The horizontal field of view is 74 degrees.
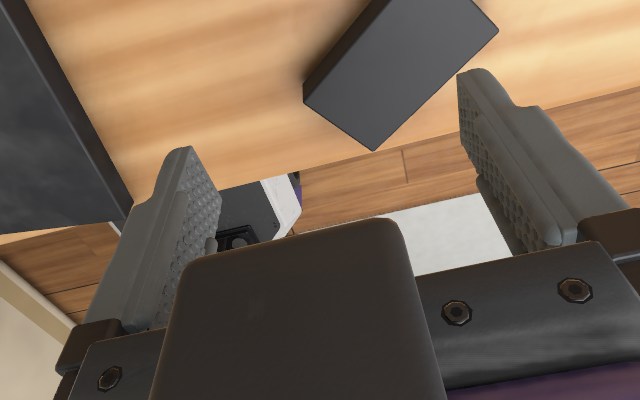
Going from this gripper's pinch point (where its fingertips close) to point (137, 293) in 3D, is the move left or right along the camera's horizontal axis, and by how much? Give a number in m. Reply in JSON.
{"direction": "left", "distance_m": 0.048}

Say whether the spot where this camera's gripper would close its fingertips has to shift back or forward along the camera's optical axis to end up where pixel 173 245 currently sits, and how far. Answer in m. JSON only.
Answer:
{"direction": "back", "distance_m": 0.038}

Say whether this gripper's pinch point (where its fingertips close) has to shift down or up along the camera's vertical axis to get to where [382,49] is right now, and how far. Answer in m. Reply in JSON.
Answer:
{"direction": "up", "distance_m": 0.069}

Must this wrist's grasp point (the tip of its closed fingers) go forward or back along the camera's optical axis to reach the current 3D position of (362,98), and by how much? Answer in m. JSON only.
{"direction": "forward", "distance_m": 0.119}

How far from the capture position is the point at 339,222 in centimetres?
143.4

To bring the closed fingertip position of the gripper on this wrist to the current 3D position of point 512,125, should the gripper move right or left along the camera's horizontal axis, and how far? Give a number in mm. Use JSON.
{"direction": "right", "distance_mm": 48}

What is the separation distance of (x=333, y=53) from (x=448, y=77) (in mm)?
75

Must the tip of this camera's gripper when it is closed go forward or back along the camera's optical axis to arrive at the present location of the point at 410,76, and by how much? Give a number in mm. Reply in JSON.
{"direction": "forward", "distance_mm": 111}

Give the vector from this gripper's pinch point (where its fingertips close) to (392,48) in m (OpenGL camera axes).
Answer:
(0.041, 0.070, -0.098)

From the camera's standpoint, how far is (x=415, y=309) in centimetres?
4.5

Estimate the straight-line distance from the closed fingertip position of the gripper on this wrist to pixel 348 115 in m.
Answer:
0.133

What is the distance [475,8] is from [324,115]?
10.9 cm

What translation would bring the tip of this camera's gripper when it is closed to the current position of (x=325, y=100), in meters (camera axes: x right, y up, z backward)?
(0.001, 0.043, -0.119)

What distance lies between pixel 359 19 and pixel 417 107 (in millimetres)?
67

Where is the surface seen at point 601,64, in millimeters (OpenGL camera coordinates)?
(197, 95, -297)

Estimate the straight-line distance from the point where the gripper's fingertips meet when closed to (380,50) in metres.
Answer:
0.125

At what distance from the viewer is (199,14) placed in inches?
10.42

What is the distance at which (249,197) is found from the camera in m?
1.021

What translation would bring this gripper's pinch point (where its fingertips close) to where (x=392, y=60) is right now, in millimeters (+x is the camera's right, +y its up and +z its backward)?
(42, 64, -103)

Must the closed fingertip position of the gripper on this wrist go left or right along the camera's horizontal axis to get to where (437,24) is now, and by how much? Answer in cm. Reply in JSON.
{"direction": "right", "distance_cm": 6.6}
